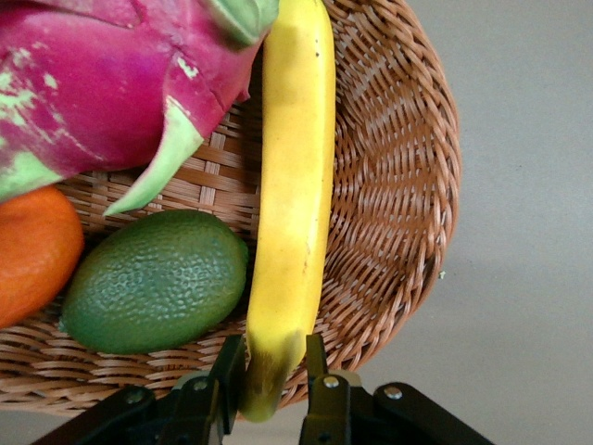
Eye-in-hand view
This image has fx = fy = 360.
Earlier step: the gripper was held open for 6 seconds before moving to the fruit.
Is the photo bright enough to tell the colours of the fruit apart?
Yes, it is bright enough
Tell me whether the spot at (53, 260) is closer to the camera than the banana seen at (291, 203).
yes
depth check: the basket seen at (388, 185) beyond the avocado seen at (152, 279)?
yes
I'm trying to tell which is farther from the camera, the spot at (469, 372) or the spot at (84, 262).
spot at (469, 372)
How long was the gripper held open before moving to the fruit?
6 seconds
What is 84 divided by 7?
84 divided by 7 is 12.
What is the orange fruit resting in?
A woven basket
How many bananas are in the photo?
There is one banana in the photo.
